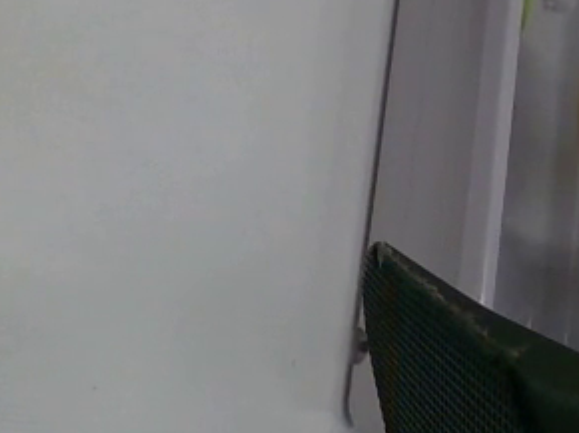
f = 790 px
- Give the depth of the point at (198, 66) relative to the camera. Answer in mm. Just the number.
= 463
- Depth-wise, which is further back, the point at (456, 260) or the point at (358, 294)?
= point at (358, 294)
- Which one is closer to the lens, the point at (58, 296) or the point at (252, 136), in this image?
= point at (58, 296)
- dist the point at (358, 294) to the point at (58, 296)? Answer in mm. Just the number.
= 282
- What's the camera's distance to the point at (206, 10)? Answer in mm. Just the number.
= 467
